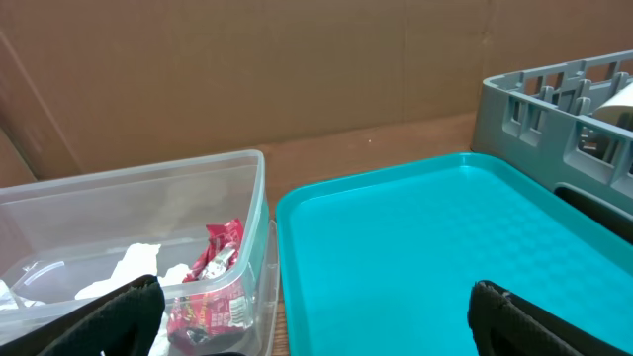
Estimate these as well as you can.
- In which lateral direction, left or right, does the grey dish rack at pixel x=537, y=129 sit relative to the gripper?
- Right.
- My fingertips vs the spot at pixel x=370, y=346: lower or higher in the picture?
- Higher.
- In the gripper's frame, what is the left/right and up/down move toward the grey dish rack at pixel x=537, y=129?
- 25 centimeters to the right, then 4 centimeters down.
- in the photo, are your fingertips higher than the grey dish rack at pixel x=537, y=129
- No.
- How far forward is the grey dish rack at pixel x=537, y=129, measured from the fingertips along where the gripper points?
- 28 centimeters.
